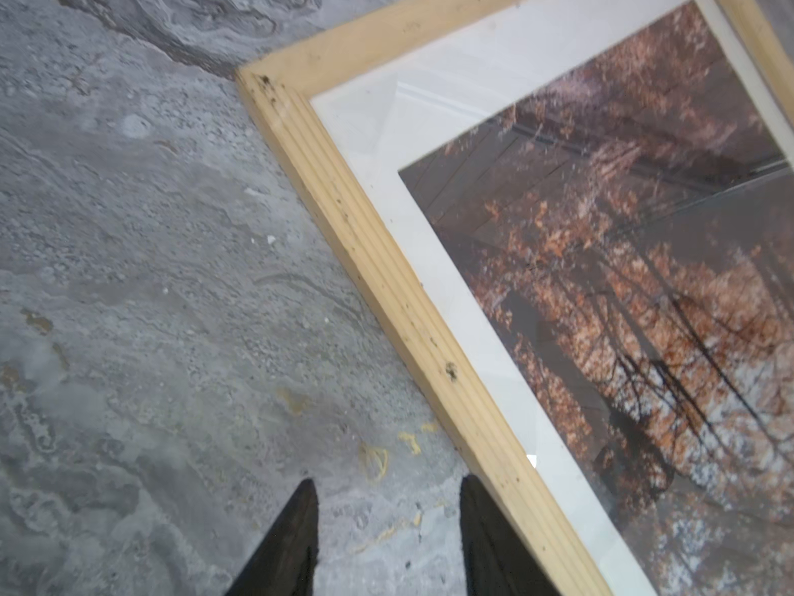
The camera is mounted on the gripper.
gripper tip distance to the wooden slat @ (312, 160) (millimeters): 121
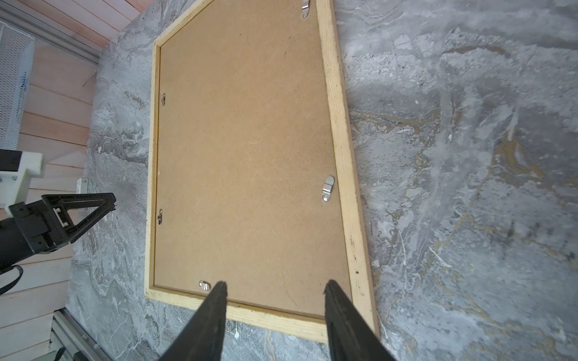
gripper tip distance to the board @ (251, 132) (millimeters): 190
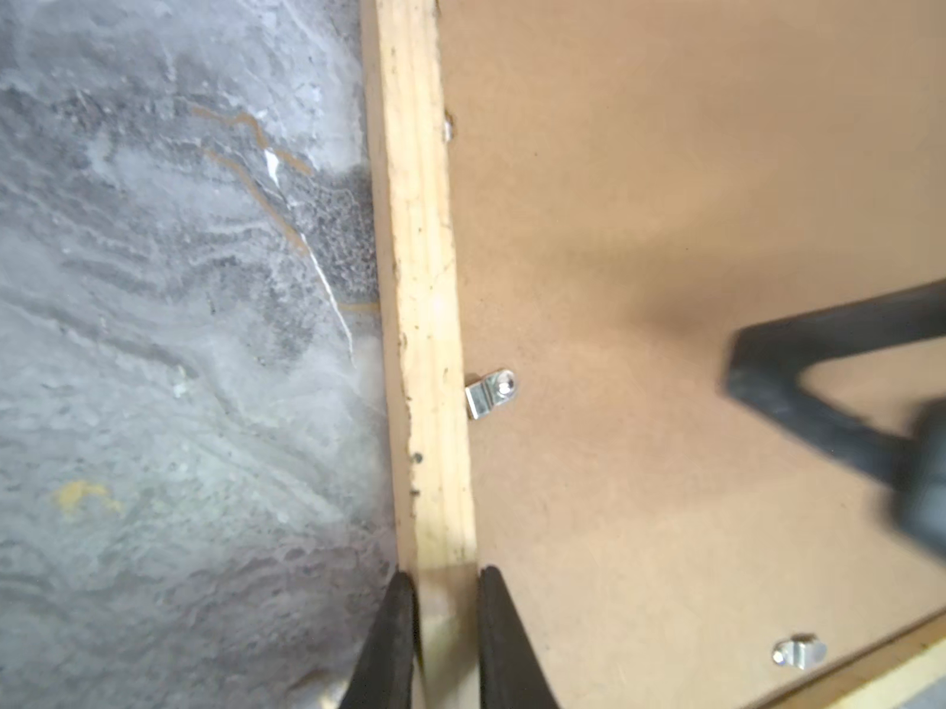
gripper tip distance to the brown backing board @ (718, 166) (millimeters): 148
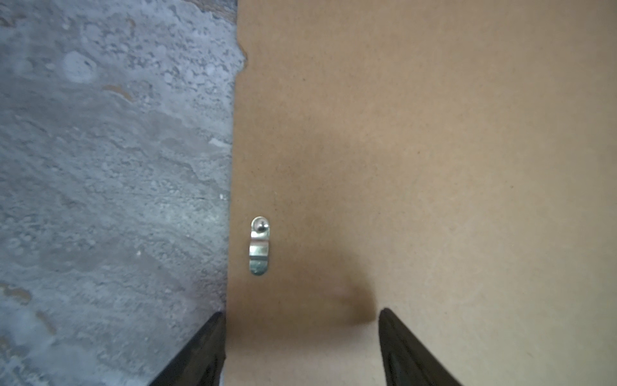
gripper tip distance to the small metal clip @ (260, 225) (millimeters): 43
